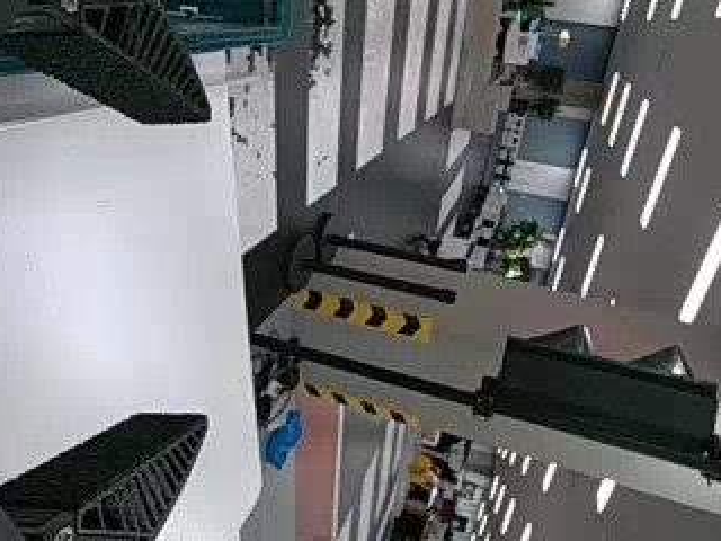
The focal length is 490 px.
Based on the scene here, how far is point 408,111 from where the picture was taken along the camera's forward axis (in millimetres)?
4206

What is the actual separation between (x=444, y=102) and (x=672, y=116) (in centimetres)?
291.1

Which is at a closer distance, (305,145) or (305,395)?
(305,145)

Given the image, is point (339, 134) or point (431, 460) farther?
point (431, 460)

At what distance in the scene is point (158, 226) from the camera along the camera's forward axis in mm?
522

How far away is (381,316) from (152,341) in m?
2.149

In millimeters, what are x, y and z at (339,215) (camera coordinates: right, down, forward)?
(-133, -359, 3194)

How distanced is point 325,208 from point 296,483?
6.982 feet

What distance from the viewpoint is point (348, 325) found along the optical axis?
2797 millimetres

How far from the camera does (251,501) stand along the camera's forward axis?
3.023ft

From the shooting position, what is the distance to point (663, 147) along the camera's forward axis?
590.2cm

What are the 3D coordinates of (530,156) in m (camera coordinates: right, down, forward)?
(5.247, -3.513, 14.680)

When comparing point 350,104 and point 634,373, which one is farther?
point 350,104

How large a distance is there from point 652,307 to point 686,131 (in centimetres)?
200.4

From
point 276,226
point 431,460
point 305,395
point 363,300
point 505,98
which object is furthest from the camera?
point 431,460

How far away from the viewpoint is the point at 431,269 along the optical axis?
3.240 meters

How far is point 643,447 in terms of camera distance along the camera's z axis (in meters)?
1.566

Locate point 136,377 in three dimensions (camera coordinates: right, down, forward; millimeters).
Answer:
(-241, 116, 545)

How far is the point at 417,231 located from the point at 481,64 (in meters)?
2.686

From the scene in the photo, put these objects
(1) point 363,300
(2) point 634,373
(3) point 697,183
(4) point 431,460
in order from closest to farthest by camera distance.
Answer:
(2) point 634,373, (1) point 363,300, (3) point 697,183, (4) point 431,460

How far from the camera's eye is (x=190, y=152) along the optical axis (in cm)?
53.8

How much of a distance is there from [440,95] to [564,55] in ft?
33.271

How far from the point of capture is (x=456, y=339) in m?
2.578
